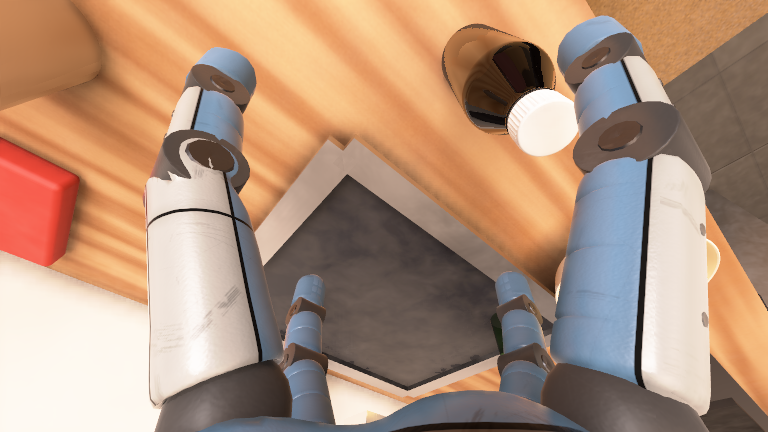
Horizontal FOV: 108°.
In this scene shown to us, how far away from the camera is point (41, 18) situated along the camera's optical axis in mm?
229

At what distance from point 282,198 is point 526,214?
0.322 meters

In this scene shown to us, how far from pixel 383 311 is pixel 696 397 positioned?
19.76 inches

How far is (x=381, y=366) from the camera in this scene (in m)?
0.650

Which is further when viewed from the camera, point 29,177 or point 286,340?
point 29,177

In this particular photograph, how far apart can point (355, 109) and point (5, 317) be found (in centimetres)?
62.4

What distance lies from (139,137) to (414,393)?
75.6 centimetres

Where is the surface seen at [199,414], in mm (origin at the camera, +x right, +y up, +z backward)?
(-25, -27, -38)

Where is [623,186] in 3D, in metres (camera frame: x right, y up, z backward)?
(0.042, 0.005, -0.050)

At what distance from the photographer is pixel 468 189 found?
0.364m

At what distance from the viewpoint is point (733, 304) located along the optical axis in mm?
490

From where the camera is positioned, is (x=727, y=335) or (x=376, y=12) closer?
(x=376, y=12)

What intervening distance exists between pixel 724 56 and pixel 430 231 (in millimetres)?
1471

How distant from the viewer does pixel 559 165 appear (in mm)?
339

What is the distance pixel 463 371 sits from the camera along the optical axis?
2.063 feet

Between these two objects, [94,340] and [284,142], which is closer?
[284,142]

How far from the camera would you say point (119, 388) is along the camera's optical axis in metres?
0.468

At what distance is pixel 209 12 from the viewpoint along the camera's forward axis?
0.257m

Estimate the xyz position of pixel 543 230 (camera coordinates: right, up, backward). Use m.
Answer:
(0.226, -0.021, -0.402)

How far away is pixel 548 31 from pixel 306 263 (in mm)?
405

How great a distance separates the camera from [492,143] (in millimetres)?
325

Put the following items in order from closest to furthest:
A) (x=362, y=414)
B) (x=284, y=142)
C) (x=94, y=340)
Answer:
(x=284, y=142) → (x=362, y=414) → (x=94, y=340)

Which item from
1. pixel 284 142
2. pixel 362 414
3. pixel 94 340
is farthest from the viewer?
pixel 94 340
